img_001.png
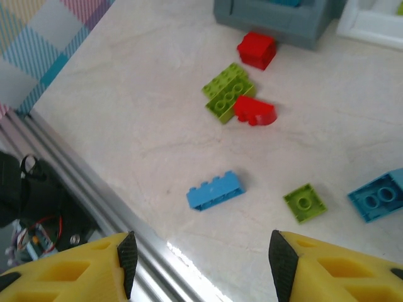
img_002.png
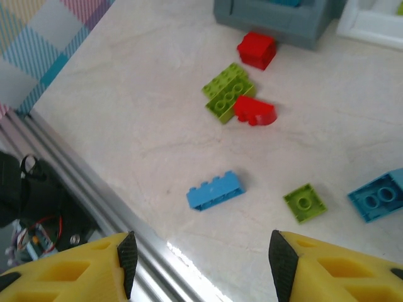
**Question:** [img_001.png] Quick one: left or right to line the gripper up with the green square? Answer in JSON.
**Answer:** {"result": "right"}

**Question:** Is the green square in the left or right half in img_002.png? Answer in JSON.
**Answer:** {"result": "right"}

